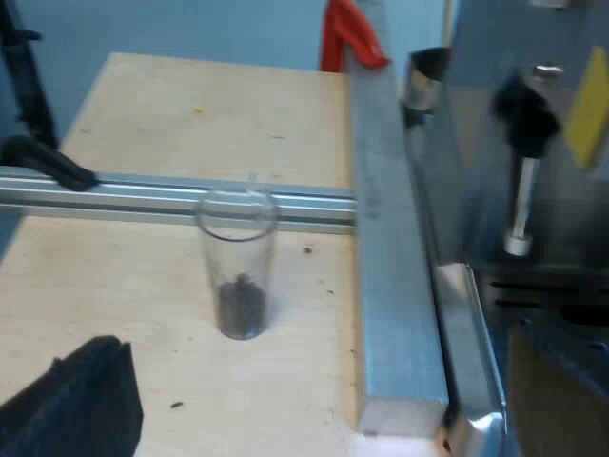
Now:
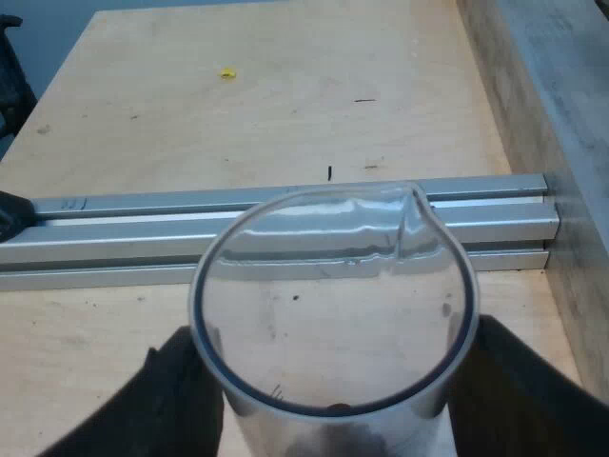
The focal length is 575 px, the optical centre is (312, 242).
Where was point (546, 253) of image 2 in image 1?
[351, 227]
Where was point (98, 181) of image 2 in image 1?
[121, 166]
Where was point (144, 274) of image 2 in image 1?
[151, 217]
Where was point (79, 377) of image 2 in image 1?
[118, 261]
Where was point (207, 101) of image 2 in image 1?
[186, 125]
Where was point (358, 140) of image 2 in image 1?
[271, 160]
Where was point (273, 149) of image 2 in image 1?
[223, 160]
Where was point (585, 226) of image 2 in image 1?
[358, 213]
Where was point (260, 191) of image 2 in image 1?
[215, 182]
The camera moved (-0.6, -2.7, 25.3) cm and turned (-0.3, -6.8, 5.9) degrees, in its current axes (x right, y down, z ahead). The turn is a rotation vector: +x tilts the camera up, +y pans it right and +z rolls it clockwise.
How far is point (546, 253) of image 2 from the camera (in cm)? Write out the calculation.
Match in image 1: (351, 227)
Lens distortion: small
Corrected for the turn = (351, 227) rotated by (0.3, 6.8, -5.9) degrees = (418, 216)
Parallax in x = 418 - 546 = -128 px
Pixels from centre = 418 - 312 = 106 px
Depth = (focal length * move right - pixels from centre * move ahead) / parallax = (575 * (-0.6) - 106 * 25.3) / (-128) = (-345 - 2681.8) / (-128) = -3026.8 / (-128) = 23.6 cm
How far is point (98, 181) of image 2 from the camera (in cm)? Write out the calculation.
Match in image 1: (121, 166)
Lens distortion: small
Corrected for the turn = (121, 166) rotated by (0.3, 6.8, -5.9) degrees = (187, 181)
Parallax in x = 187 - 98 = 89 px
Pixels from centre = 187 - 312 = -125 px
Depth = (focal length * move right - pixels from centre * move ahead) / parallax = (575 * (-0.6) - (-125) * 25.3) / 89 = (-345 - (-3162.5)) / 89 = 2817.5 / 89 = 31.7 cm
